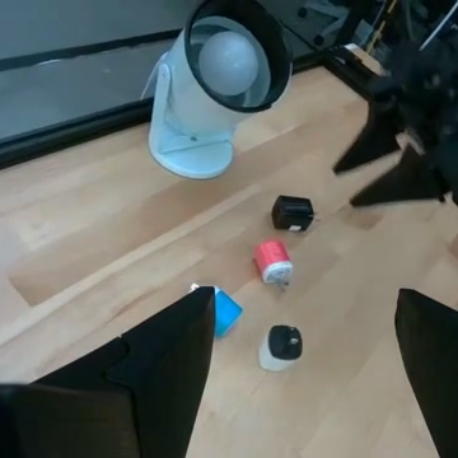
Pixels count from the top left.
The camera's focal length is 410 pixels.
The black block is located 14.5 inches from the end effector's fingertips.
